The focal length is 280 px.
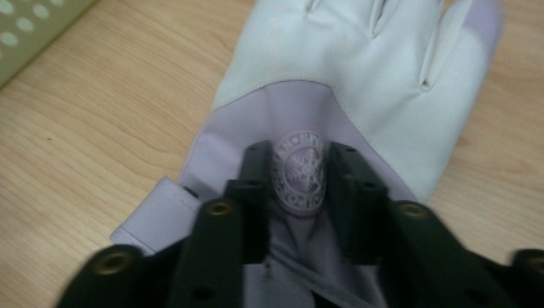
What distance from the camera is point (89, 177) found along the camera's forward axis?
0.178 m

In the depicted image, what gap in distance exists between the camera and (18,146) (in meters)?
0.190

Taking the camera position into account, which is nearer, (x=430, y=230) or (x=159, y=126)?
(x=430, y=230)

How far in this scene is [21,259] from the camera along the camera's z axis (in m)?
0.162

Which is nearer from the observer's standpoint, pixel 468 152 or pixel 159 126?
pixel 468 152

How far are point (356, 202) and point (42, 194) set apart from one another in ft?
0.649

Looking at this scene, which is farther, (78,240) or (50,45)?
(50,45)

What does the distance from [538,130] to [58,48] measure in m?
0.343

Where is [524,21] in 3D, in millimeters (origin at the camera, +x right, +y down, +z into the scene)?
(180, -95, 198)

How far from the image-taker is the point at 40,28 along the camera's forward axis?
0.692 ft

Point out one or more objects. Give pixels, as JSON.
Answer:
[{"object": "glove", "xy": [359, 77]}, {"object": "round snowflake badge", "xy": [302, 173]}]

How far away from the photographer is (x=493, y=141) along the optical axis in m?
0.167

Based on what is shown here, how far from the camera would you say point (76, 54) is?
21.8 centimetres

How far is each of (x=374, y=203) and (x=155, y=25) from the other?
22.6 centimetres

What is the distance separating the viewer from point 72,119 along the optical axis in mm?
195

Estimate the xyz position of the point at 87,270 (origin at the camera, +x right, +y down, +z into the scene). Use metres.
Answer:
(-0.035, 0.022, 0.053)

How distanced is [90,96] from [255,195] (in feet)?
0.624

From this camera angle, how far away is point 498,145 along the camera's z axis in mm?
166
